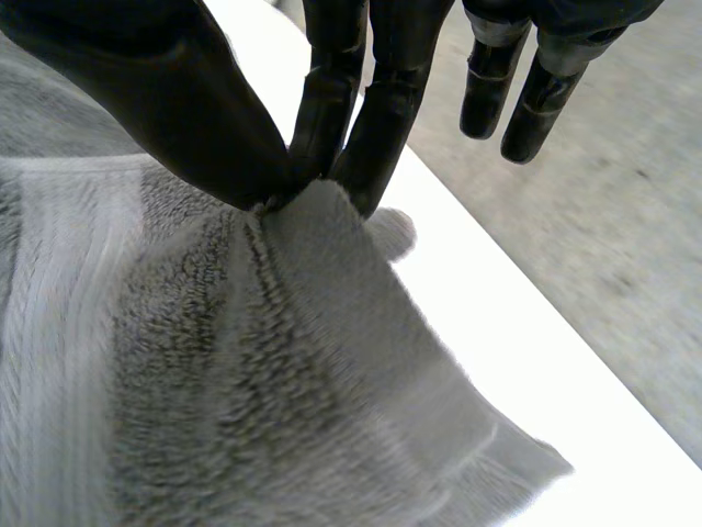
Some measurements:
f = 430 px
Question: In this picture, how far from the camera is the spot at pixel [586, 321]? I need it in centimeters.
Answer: Roughly 49.6 cm from the viewpoint.

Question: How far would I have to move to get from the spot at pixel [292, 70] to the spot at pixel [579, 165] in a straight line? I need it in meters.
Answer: Straight line: 0.385 m.

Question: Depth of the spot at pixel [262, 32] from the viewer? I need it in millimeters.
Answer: 645 mm.

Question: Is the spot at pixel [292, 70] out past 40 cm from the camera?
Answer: Yes.

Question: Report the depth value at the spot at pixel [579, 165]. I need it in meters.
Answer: 0.498 m, roughly.

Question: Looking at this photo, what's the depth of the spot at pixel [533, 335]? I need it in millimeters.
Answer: Its depth is about 426 mm.

